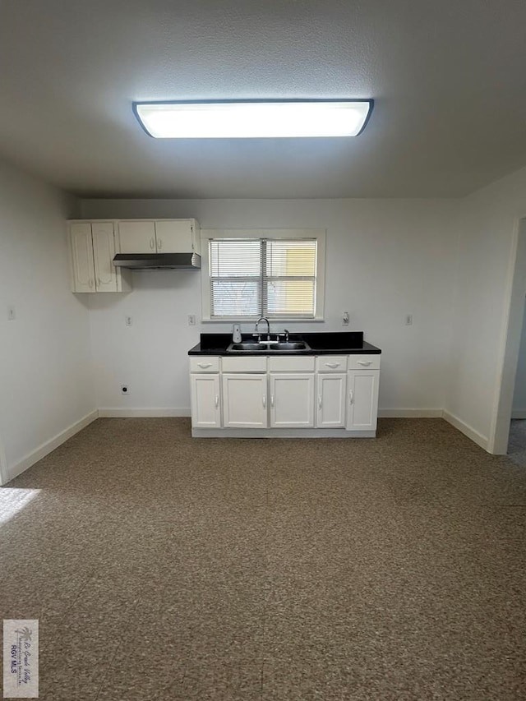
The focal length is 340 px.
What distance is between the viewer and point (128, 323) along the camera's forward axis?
3967mm

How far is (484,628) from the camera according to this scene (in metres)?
1.51

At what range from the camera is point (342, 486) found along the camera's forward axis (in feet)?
8.63

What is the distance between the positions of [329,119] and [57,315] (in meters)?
3.00

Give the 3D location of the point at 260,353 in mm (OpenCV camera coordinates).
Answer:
(-21, 33, 3385)

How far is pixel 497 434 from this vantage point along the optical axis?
3.15 metres

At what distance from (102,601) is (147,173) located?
3.07 metres

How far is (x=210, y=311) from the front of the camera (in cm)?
392

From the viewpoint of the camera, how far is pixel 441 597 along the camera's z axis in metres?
1.66

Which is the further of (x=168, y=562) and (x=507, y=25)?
(x=168, y=562)

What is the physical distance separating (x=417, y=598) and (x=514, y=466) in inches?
76.3

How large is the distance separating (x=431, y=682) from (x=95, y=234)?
412 centimetres

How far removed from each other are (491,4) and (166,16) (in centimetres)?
119

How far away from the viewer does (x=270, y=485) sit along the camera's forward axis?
2654 mm

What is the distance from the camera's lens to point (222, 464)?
118 inches

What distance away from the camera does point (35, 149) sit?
2447mm

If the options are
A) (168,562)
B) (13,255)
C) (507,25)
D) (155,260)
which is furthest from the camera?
(155,260)

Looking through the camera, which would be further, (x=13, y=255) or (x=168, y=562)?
(x=13, y=255)

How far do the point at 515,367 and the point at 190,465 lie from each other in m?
3.08

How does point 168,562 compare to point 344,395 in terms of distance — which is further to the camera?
point 344,395

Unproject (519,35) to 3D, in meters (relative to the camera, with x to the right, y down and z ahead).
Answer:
(1.03, -1.26, 1.34)

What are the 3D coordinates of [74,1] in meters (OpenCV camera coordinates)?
(-0.67, -1.25, 1.20)

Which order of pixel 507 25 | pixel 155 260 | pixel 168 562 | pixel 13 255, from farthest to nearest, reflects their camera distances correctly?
pixel 155 260
pixel 13 255
pixel 168 562
pixel 507 25
